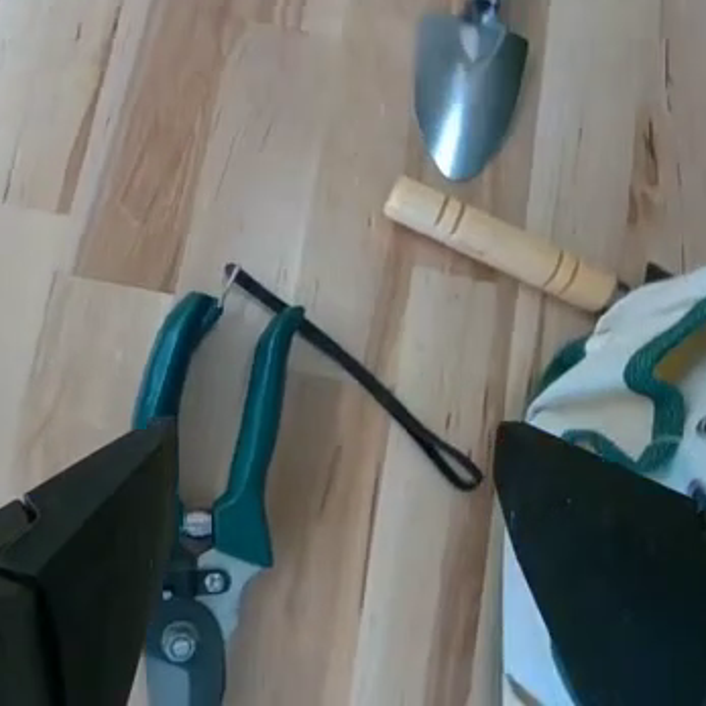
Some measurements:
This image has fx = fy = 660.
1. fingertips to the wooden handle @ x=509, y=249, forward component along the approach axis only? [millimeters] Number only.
155
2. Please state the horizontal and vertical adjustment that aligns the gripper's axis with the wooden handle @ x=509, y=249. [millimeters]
77 right / 4 up
